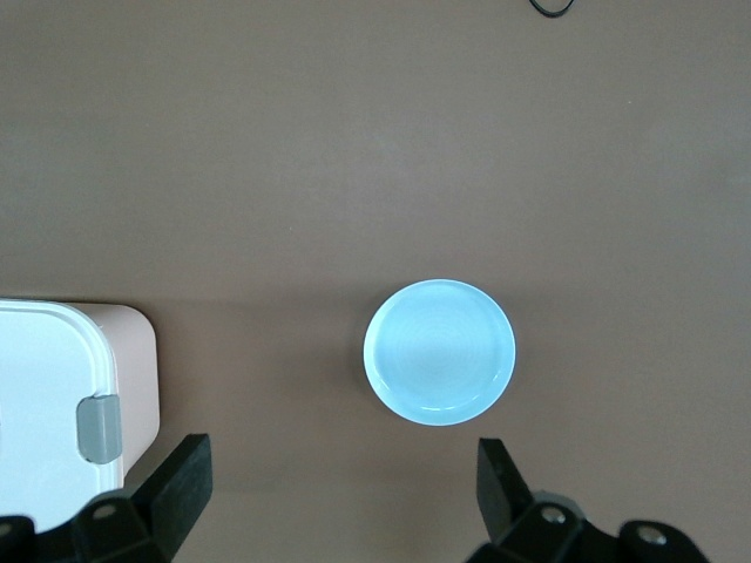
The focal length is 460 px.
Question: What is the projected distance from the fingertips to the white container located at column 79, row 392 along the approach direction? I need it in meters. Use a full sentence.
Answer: Looking down the gripper's axis, the fingertips are behind the white container located at column 79, row 392 by 0.257 meters.

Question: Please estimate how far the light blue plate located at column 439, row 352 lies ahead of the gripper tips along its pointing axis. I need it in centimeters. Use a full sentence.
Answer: Only counting the approach direction, the light blue plate located at column 439, row 352 is forward of the fingertip plane by 39.7 centimeters.

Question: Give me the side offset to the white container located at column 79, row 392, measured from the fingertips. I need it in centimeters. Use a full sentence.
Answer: The arm's lateral step to align the jaws with the white container located at column 79, row 392 is 27.0 centimeters left.

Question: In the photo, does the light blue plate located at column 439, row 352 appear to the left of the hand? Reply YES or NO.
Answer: NO

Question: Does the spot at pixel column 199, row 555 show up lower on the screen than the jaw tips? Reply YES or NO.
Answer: YES.

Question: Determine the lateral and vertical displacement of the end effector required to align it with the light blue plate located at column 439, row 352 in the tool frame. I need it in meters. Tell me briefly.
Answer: Move 0.091 meters right and 0.073 meters down.

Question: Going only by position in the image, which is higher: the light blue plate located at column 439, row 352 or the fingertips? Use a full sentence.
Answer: The light blue plate located at column 439, row 352 is higher in the image.

